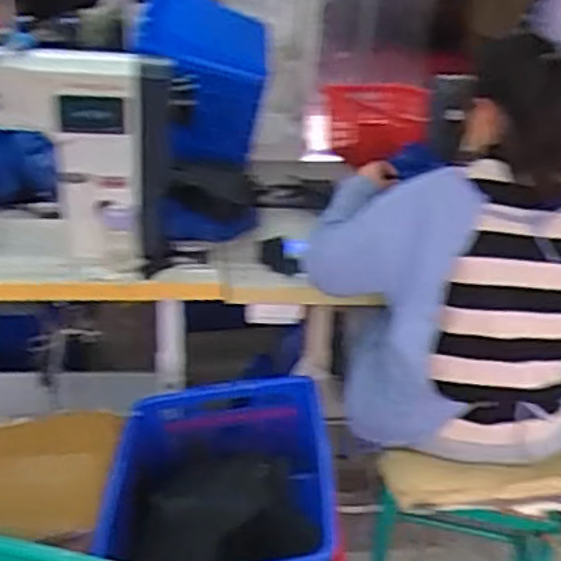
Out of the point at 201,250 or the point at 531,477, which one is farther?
the point at 201,250

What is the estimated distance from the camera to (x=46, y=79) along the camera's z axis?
159.3 cm

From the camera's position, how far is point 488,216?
141.5cm

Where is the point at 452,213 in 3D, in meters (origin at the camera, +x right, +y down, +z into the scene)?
(0.307, -0.119, 1.415)

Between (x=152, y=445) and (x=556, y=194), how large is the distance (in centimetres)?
101.5

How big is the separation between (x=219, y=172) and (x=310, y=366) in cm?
64.2

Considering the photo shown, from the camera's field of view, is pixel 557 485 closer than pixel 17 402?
Yes

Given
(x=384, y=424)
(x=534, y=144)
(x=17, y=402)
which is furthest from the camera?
(x=17, y=402)

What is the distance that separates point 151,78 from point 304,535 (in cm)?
96.0

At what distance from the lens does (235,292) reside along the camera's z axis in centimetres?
174.3

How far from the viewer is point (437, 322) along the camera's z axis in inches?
58.00

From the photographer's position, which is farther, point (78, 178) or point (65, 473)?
point (78, 178)

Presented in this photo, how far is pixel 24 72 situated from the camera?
1.589 meters

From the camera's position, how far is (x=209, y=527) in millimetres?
1446

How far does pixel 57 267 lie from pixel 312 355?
0.665 meters

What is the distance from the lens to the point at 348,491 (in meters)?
2.367

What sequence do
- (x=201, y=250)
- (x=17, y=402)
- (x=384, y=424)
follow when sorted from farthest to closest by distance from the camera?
(x=17, y=402)
(x=201, y=250)
(x=384, y=424)

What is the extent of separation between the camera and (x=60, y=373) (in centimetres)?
221.4

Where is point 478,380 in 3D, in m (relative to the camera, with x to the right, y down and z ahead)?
(0.374, 0.189, 1.484)

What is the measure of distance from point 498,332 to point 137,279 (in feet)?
2.554

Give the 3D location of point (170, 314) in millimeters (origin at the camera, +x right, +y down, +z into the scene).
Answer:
(-272, 84, 1966)

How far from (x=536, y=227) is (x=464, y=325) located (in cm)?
21.8

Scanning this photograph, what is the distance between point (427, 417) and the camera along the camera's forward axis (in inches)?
60.37
